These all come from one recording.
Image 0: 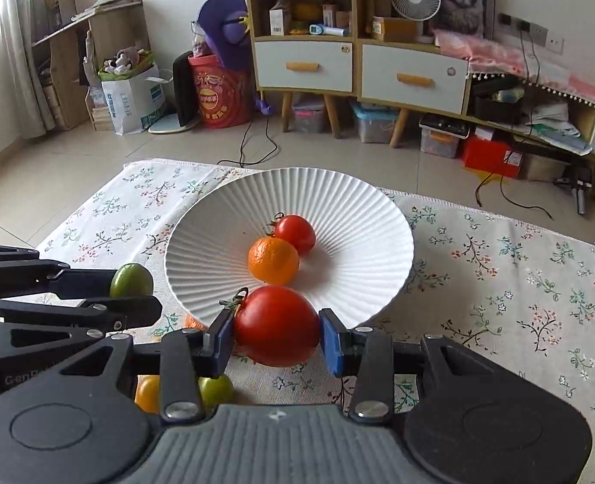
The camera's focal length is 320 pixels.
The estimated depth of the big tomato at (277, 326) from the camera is 12 centimeters.
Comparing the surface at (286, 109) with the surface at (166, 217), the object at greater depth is the surface at (286, 109).
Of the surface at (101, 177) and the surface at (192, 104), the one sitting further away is the surface at (192, 104).
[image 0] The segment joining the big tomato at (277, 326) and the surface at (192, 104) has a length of 145 centimeters.
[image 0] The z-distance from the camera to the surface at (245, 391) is 21 centimeters.
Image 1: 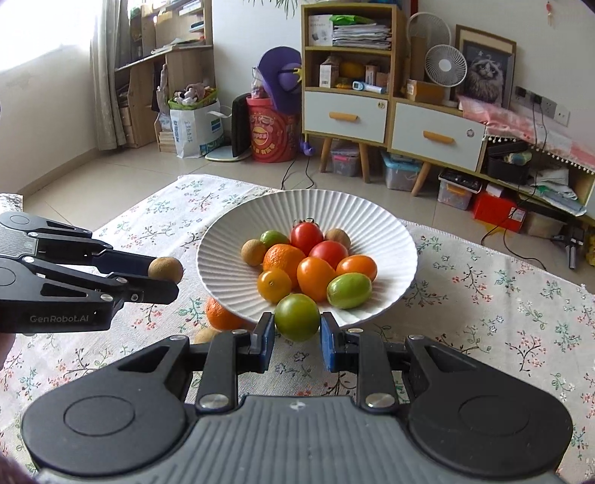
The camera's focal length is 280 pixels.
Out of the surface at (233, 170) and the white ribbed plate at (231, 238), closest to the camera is the white ribbed plate at (231, 238).
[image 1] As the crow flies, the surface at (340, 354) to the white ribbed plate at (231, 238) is 22 centimeters.
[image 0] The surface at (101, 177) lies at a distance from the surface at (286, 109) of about 82 centimeters.
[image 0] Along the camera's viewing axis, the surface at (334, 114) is 115 centimeters out.
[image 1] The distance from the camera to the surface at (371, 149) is 116 centimeters.
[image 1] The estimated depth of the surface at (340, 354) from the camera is 9 centimeters.
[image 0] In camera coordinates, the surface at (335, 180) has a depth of 33 centimeters.
